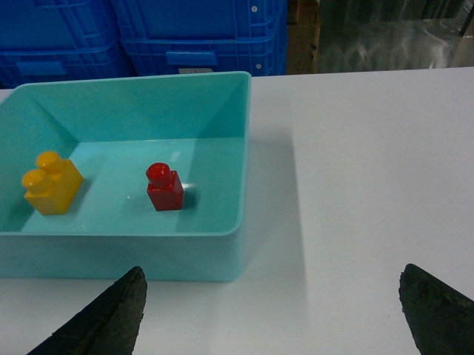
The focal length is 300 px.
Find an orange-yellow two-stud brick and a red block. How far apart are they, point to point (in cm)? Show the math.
Orange-yellow two-stud brick: at (51, 183), depth: about 34.4 cm
Red block: at (164, 188), depth: about 33.1 cm
Gap across the image: about 13.5 cm
Depth gap = 34.4 - 33.1 = 1.3 cm
Straight-line distance = sqrt(gap across the image^2 + depth gap^2) = sqrt(13.5^2 + 1.3^2) = 13.6 cm
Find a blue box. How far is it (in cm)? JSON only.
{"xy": [223, 245], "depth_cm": 22.7}
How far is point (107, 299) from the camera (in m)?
0.079
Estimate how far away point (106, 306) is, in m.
0.076
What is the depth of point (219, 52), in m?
0.589
